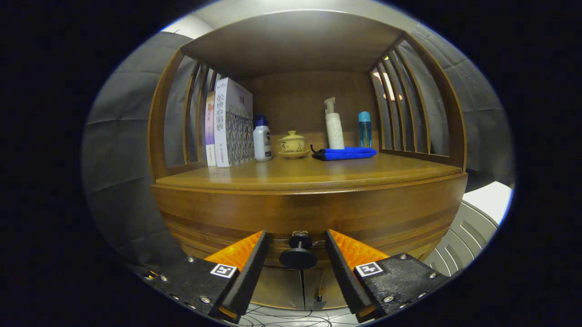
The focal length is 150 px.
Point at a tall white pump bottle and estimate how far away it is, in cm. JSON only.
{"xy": [334, 127], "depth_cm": 38.9}
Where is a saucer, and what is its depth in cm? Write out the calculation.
Position in the image: (294, 156)
Endpoints: (280, 155), (307, 154)
Size in pixels = sqrt((307 - 280)^2 + (155 - 154)^2) = 27 px
True size ≈ 6.9 cm
Distance from the camera = focal length * true size / size in pixels = 150 * 6.9 / 27 = 38.3 cm
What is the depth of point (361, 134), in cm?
38.9
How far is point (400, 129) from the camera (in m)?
0.311
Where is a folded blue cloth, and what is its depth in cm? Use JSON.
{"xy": [345, 153], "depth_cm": 31.7}
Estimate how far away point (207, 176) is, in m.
0.211
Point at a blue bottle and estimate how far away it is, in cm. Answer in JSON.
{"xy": [364, 129], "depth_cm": 37.4}
